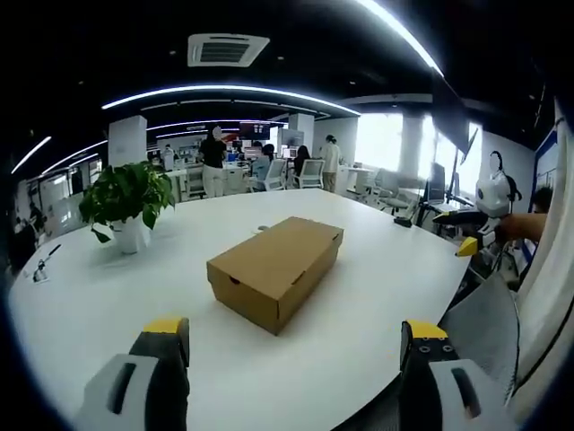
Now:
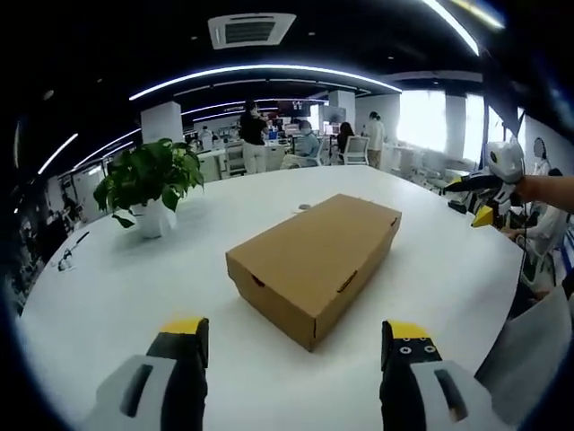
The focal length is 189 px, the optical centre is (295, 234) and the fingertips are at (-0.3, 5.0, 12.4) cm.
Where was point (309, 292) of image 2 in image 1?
[272, 285]
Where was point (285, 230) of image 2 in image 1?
[250, 245]
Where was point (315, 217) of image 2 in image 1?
[272, 236]
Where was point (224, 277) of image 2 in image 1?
[202, 284]
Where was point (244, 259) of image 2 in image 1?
[222, 266]
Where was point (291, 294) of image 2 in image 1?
[259, 286]
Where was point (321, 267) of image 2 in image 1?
[279, 269]
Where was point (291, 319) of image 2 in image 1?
[259, 307]
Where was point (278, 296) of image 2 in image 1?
[249, 289]
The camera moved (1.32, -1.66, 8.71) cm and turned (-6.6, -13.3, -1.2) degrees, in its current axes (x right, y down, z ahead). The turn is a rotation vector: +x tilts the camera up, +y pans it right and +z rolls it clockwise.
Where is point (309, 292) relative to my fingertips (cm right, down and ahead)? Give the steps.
Match in image 1: (272, 285)
Lens distortion: small
Corrected for the turn = (272, 285) rotated by (6.6, 13.3, 1.2) degrees = (315, 262)
Shift in y = 262 - 292 = -30 px
Pixels from centre = 262 - 234 = 28 px
Depth = (focal length × move down - pixels from centre × move ahead) / shift = (189 × (-1.66) - 28 × 8.71) / (-30) = (-313.74 - 243.88) / (-30) = -557.62 / (-30) = 18.6 cm
Right of the camera ≈ 1.4 cm
Down from the camera ≈ 5.9 cm
Offset = (right, down, depth) - fingertips = (1.4, 5.9, 18.6) - (-0.3, 5.0, 12.4) = (1.7, 0.9, 6.2) cm
Would the fingertips close on that exact spot? no
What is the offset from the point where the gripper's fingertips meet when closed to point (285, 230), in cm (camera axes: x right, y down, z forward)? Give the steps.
Match in image 1: (250, 245)
Lens distortion: too large to triangulate
Depth by eye ≈ 29.4 cm
Right of the camera = (x - centre x) × depth / focal length = (285 - 295) × 29.4 / 189 = -1.6 cm
Down from the camera = (y - centre y) × depth / focal length = (230 - 234) × 29.4 / 189 = -0.6 cm
Offset = (right, down, depth) - fingertips = (-1.6, -0.6, 29.4) - (-0.3, 5.0, 12.4) = (-1.3, -5.6, 17.0) cm
Would the fingertips close on that exact spot? no
